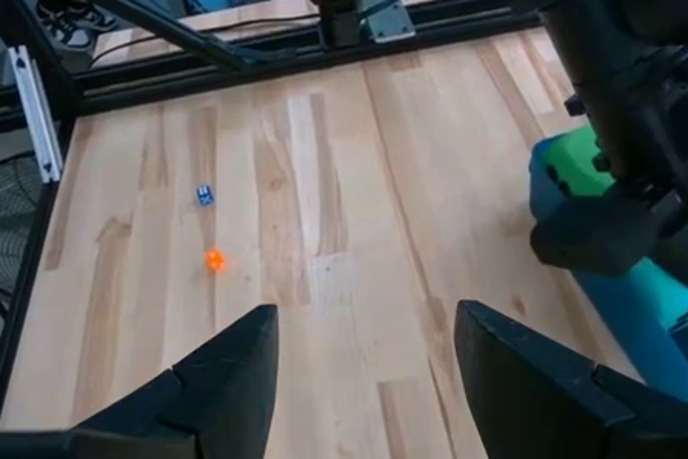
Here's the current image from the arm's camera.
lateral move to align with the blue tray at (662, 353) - 21.1 cm right
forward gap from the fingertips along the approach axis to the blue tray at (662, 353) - 19.0 cm
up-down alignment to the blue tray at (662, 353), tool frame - 12.9 cm down
